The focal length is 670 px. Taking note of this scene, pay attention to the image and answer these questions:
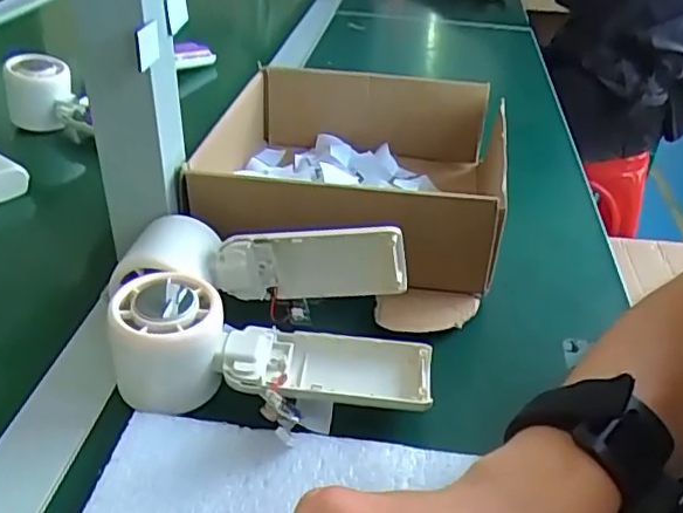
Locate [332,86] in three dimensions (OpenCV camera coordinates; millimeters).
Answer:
(-8, -148, 578)

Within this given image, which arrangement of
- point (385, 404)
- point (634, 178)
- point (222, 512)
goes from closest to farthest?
point (222, 512)
point (385, 404)
point (634, 178)

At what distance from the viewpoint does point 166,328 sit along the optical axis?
32.4cm

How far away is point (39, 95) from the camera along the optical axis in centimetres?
61.0

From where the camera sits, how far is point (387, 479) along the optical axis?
0.31 m

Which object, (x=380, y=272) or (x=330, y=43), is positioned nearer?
(x=380, y=272)

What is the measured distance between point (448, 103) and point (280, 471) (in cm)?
37.4

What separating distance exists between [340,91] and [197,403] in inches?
13.11

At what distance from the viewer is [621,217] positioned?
1.47 meters

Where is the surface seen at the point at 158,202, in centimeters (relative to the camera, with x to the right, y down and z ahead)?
(-11.3, -3.4, 41.2)

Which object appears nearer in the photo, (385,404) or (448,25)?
(385,404)

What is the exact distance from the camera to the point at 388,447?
1.047ft

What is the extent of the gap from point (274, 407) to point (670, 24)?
114.9cm

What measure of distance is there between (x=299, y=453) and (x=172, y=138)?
0.20m

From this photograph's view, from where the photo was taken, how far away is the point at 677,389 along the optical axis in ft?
0.96

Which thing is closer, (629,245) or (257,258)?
(257,258)

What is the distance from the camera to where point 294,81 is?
581 mm

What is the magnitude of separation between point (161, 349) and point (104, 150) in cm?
14.5

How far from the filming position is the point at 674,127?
4.209 feet

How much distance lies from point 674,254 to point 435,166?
851mm

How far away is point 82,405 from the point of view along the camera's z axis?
34.9cm

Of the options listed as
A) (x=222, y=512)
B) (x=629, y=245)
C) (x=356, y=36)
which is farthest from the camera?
(x=629, y=245)

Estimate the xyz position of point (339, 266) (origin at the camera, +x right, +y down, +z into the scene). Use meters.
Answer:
(-0.001, 0.006, 0.382)
